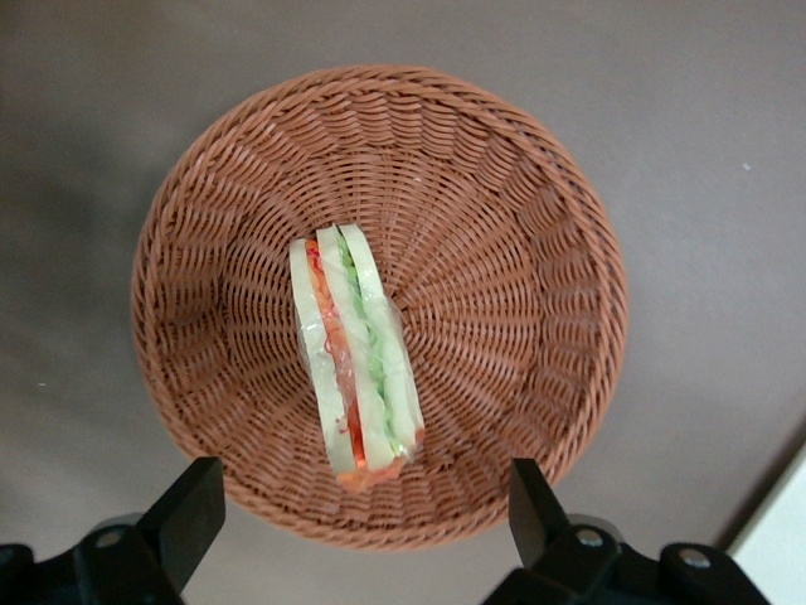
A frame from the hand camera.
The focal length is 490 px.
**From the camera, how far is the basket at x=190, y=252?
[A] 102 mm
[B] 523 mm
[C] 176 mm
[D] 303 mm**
D

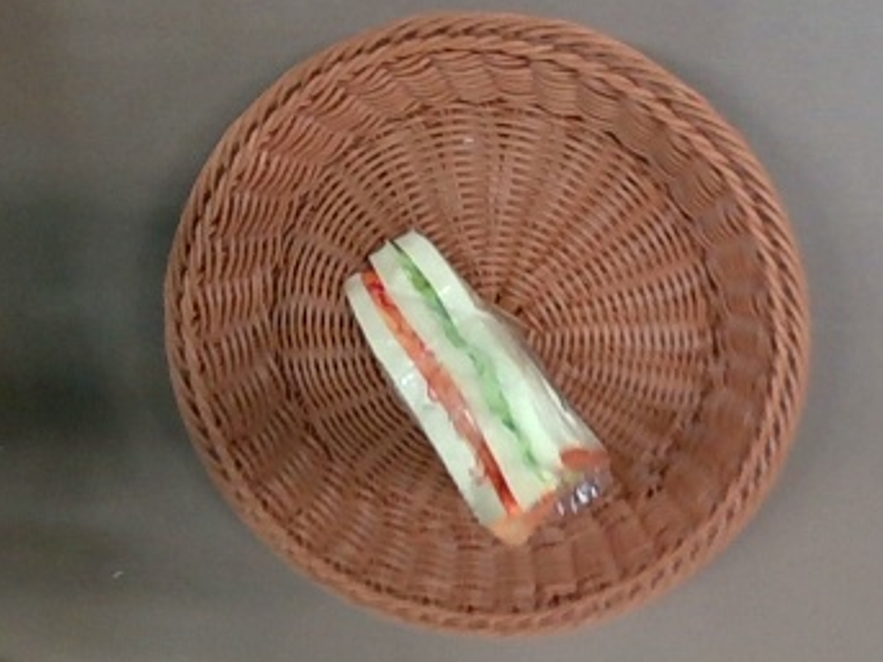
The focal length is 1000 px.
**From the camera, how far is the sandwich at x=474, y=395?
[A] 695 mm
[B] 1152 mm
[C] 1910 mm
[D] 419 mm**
D

